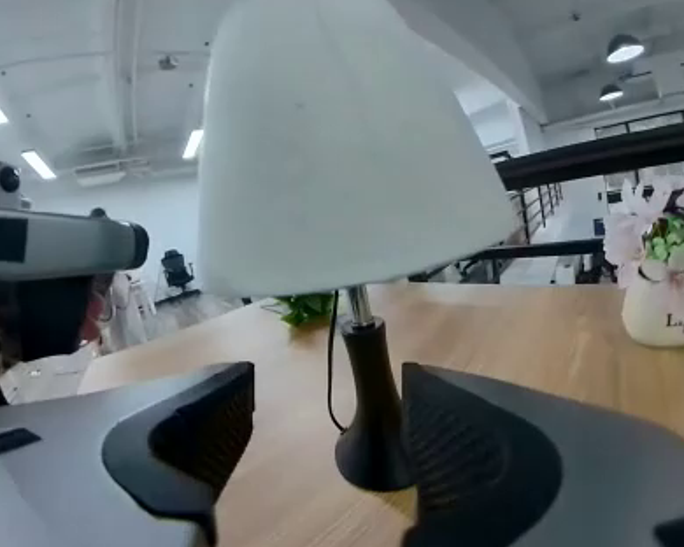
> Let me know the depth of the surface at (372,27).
I'd estimate 10.4 centimeters.
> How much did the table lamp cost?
The photo doesn't show what the lamp cost, so I can't tell.
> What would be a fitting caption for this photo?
A gripper reaches for a table lamp in a bright, open room.
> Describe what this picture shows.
A gripper's two dark jaws are open on either side of the black base of a white-shaded lamp on a wooden table, with a green plant behind it, a vase of flowers to the right and a large bright room in the background.
